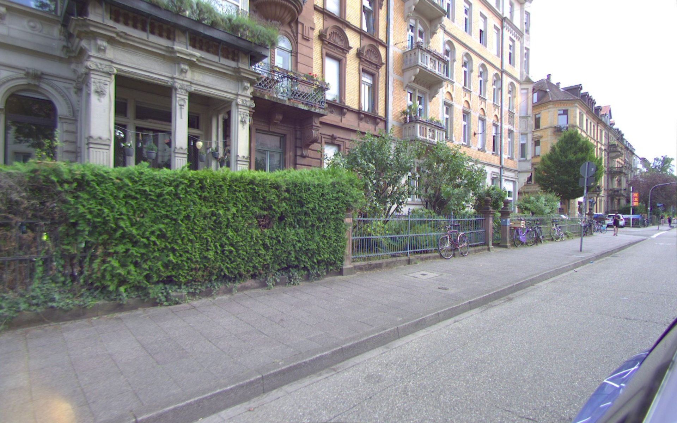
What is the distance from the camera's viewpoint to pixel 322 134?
49.4ft

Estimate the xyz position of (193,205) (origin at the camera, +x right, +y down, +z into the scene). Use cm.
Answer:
(-211, -3, 524)

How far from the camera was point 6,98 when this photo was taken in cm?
838

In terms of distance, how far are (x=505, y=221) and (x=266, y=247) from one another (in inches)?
427

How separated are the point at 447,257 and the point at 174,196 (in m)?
7.86

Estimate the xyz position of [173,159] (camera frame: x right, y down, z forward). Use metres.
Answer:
(-4.11, -1.19, 8.97)

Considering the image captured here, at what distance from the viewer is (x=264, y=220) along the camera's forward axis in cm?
616

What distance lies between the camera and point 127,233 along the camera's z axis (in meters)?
4.71

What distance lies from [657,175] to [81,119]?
79801mm

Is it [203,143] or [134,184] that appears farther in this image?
[203,143]

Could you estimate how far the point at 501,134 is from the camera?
27946mm

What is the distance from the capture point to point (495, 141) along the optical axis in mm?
28110

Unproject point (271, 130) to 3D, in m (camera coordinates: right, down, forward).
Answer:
(-2.39, -2.83, 13.44)

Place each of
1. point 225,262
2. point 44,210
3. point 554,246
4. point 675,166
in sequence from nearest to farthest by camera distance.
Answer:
point 44,210, point 225,262, point 554,246, point 675,166

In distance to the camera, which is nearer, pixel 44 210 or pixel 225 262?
pixel 44 210

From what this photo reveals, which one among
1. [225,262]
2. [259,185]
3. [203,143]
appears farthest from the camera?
[203,143]

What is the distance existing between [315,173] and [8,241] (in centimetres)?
493

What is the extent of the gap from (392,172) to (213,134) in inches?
231

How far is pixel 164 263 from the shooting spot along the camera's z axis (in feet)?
16.5

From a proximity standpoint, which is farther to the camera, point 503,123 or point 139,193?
point 503,123

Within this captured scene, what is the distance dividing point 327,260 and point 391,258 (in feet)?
6.98

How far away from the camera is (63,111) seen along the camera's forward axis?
9.06 metres

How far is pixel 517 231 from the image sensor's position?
13.9 m
